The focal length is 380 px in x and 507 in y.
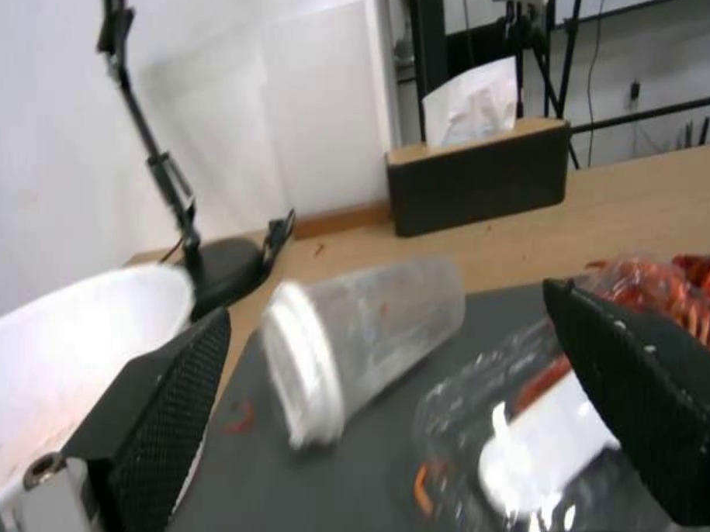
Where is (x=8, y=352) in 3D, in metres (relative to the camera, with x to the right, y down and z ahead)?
(-0.296, 0.055, 0.315)

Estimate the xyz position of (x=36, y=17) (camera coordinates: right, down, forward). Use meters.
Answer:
(-0.475, -0.279, 0.560)

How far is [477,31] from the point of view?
2.17 meters

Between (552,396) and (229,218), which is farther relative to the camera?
(229,218)

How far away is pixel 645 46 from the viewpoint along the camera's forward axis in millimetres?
2153

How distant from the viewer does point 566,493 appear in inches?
7.41

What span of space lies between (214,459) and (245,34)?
17.83 inches

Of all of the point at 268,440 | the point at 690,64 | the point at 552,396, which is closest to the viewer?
the point at 552,396

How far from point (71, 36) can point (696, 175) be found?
898mm

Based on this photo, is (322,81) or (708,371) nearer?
(708,371)

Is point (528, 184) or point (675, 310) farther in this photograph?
point (528, 184)

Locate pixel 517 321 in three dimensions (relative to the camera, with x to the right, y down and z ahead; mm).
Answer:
(144, 37, 335)

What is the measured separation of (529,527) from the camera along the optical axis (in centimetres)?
18.0

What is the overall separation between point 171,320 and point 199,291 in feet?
0.52

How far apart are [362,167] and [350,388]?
1.202ft

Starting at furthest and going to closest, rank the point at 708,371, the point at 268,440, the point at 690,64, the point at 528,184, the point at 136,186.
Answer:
the point at 690,64 → the point at 136,186 → the point at 528,184 → the point at 268,440 → the point at 708,371

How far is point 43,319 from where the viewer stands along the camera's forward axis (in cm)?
33.3

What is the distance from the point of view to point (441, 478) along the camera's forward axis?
0.23 meters

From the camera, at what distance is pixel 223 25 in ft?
1.81

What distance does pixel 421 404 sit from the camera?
11.03 inches

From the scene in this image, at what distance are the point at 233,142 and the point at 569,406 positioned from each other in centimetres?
54.0

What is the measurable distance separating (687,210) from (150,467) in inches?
22.39

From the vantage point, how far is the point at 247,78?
569mm
